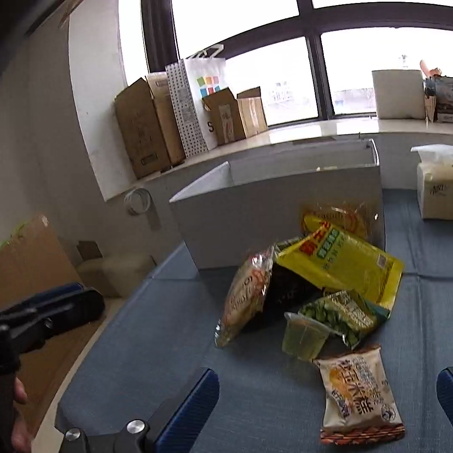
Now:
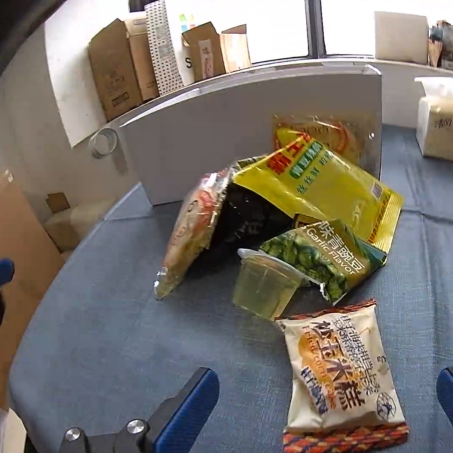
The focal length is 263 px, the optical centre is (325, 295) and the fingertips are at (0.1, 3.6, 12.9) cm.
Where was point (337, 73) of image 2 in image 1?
[346, 167]
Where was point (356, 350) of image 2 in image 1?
[367, 377]
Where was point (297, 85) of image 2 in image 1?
[316, 177]
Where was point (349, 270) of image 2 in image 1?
[361, 325]
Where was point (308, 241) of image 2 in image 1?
[333, 306]
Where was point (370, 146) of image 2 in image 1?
[375, 223]
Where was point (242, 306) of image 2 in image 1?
[288, 352]
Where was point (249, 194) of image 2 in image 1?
[289, 272]
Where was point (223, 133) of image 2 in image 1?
[260, 216]
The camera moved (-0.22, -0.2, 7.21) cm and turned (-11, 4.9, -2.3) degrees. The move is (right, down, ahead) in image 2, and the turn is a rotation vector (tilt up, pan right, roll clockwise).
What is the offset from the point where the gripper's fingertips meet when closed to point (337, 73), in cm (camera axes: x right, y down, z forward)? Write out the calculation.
Match in image 1: (346, 167)
Lens distortion: too large to triangulate
Estimated depth ≈ 15.8 cm
Right of the camera ≈ 1.0 cm
Down from the camera ≈ -18.1 cm
From the fingertips = (right, down, depth) - fingertips = (1.0, -18.1, 15.8) - (0.1, 3.6, 12.9) = (0.9, -21.7, 2.9) cm
Is that point where the fingertips would close? no
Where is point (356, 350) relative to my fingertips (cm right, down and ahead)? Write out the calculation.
Match in image 1: (367, 377)
Lens distortion: too large to triangulate
Estimated depth ≈ 12.6 cm
Right of the camera = (x - centre x) * depth / focal length = (356 - 325) * 12.6 / 263 = 1.5 cm
Down from the camera = (y - centre y) * depth / focal length = (350 - 295) * 12.6 / 263 = 2.6 cm
From the fingertips = (right, down, depth) - fingertips = (1.5, 2.6, 12.6) - (0.1, 3.6, 12.9) = (1.4, -1.0, -0.3) cm
Is that point where the fingertips would close? maybe
